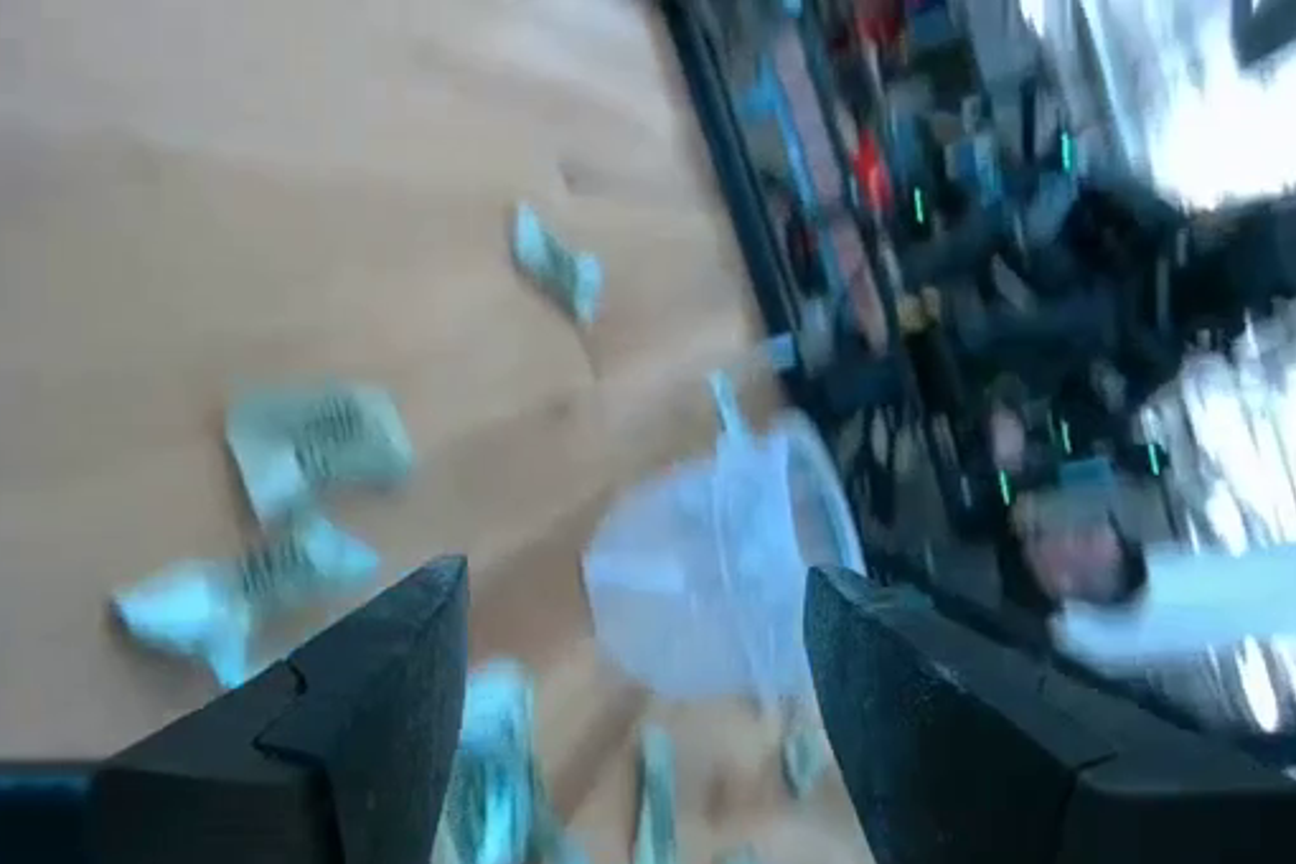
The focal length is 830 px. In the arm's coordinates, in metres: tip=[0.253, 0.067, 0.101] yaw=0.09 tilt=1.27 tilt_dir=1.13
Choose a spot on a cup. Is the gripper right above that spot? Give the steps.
Cup: pixel (722, 557)
Spot straight below the gripper: (135, 737)
Offset right in the image ~ 0.153 m
Offset up in the image ~ 0.093 m
Image right, in the arm's axes = (cos(yaw), sin(yaw)) = (cos(0.09), sin(0.09)) = (0.996, 0.090)
Image up, in the arm's axes = (-sin(yaw), cos(yaw)) = (-0.090, 0.996)
Move = offset right * image right + offset up * image up = 0.153 * (0.996, 0.090) + 0.093 * (-0.090, 0.996) = (0.144, 0.106) m
Goal = tip + move = (0.253, 0.067) + (0.144, 0.106) = (0.397, 0.173) m
Distance to move = sqrt(0.144**2 + 0.106**2) = 0.179 m
Lined up (within 0.02 m)? 0.179 >= 0.02, so no
